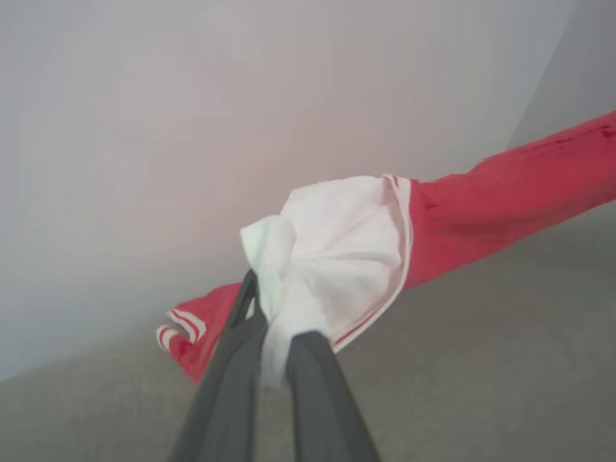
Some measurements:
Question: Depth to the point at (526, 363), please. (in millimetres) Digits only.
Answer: 293

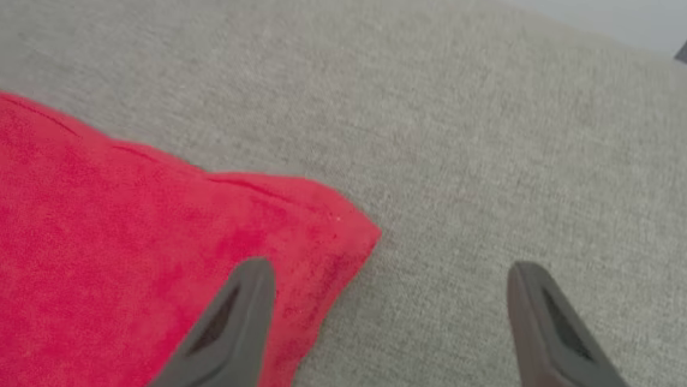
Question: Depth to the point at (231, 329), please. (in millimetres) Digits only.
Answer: 90

